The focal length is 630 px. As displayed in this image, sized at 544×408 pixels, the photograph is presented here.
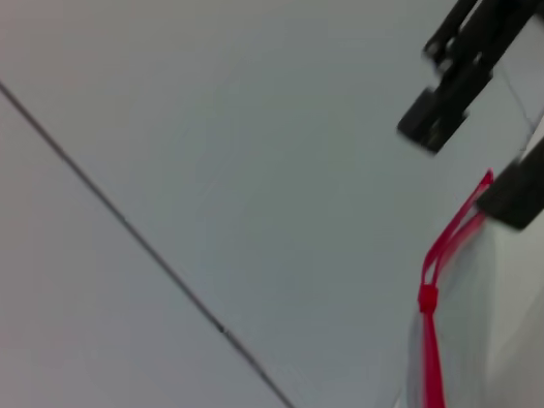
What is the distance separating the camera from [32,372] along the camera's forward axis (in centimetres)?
31.2

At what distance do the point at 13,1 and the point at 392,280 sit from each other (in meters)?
0.323

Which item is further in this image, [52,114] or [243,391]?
[243,391]

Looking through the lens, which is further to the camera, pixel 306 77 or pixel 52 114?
pixel 306 77

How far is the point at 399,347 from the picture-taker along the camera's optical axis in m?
0.487

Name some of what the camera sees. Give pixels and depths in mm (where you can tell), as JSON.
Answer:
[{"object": "zipper", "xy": [434, 387]}, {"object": "small red slider", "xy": [427, 299], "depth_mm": 500}]

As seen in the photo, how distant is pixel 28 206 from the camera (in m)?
0.316

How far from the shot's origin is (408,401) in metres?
0.473

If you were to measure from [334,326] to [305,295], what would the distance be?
35 millimetres

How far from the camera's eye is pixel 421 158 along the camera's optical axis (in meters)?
0.516

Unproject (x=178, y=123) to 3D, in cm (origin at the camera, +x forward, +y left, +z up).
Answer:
(37.4, 5.6, 4.8)

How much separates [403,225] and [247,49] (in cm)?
18.9

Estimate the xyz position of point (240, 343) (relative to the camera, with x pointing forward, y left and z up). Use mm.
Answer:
(394, 20, -87)

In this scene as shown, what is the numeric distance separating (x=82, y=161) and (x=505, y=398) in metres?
0.314

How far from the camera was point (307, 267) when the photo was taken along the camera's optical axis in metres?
0.432

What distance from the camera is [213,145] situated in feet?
1.276

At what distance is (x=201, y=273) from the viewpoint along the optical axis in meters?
0.378

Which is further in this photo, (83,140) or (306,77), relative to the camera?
(306,77)
